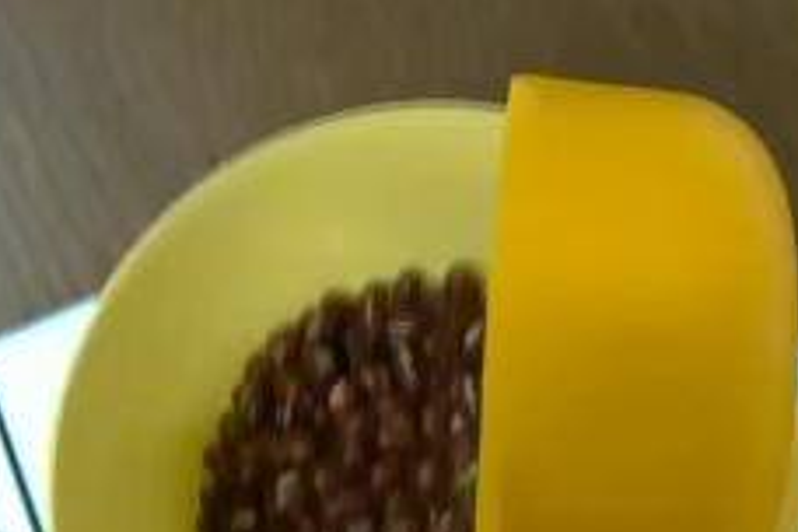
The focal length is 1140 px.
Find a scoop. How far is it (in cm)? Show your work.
Location: (638, 379)
Endpoints: (485, 407), (793, 426)
Apparent span = √((793 - 485)² + (426 - 407)²) = 309 px
Real span ≈ 3.0 cm
Depth = focal length · real span / apparent span = 1140 · 3.0 / 309 = 11.1 cm
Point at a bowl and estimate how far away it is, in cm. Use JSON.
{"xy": [351, 201], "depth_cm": 20.5}
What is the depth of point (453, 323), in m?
0.22
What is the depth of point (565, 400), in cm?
10.5
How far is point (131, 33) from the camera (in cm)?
30.0
